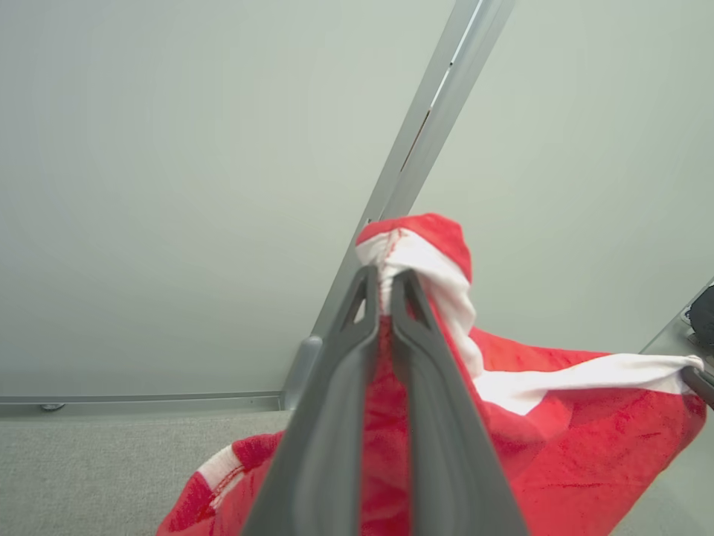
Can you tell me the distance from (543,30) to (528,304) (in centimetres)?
58.3

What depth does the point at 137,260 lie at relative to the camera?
521mm

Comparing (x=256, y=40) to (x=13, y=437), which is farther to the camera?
(x=256, y=40)

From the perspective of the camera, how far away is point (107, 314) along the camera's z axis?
1.836 feet

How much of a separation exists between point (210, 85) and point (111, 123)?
0.119 metres

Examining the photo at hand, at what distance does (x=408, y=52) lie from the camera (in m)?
0.450

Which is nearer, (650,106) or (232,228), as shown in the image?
(232,228)

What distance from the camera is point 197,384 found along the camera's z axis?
0.707m

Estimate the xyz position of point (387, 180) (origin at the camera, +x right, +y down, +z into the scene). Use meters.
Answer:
(0.047, -0.136, 0.559)

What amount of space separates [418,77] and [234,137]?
0.254m

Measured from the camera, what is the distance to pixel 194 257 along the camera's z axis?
54.3cm

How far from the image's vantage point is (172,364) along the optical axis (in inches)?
25.88

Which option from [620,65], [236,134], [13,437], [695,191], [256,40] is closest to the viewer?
[13,437]

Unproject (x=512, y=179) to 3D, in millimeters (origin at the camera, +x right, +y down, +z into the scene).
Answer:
(271, -155, 615)

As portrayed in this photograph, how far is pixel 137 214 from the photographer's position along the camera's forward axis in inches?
18.91

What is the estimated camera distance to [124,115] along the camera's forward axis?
0.408 meters

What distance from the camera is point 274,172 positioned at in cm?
49.8

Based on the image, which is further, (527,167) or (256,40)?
(527,167)

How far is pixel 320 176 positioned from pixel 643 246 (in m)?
0.816

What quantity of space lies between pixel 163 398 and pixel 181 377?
0.055m

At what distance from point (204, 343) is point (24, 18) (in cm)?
49.0

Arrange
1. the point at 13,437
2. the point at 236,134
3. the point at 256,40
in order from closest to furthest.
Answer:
the point at 13,437
the point at 256,40
the point at 236,134

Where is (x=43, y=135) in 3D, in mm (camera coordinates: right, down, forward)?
(-347, -147, 397)
